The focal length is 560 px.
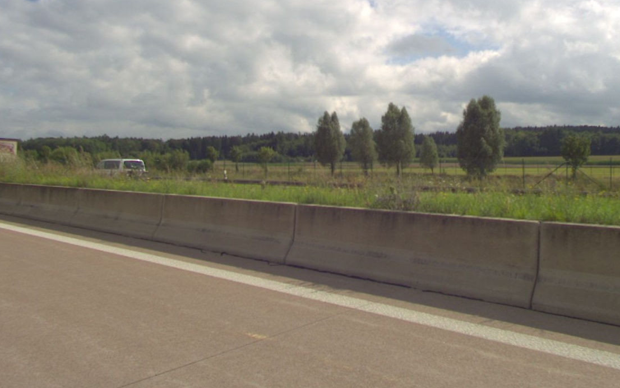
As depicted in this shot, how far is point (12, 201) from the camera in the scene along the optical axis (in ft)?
51.2

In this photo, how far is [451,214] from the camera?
20.1 feet

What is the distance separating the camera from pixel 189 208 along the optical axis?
9.65m

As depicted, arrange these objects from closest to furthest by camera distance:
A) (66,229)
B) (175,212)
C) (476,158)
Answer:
1. (175,212)
2. (66,229)
3. (476,158)

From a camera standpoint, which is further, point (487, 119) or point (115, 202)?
point (487, 119)

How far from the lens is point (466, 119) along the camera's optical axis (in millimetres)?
77508

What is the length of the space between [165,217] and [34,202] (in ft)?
20.1

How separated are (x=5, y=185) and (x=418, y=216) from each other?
14147 mm

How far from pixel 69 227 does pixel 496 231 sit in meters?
9.95

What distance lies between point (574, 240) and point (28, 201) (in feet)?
44.7

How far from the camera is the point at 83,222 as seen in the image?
12228mm

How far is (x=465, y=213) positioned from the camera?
20.6 feet

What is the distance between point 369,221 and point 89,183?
8.63 metres

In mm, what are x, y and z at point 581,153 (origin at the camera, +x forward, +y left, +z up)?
(66451, -33301, 4835)

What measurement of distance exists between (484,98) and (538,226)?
7570 centimetres

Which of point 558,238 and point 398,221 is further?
point 398,221

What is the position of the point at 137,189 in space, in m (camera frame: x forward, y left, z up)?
(12.10, 3.63, 0.11)

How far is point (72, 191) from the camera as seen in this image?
1301 centimetres

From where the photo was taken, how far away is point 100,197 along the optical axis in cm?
1208

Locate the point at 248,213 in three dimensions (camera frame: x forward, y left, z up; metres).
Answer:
(8.52, 0.91, -0.27)

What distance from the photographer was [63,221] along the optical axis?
512 inches

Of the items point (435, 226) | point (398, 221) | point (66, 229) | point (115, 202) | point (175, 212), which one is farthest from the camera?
point (66, 229)

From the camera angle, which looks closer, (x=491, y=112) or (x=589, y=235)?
(x=589, y=235)
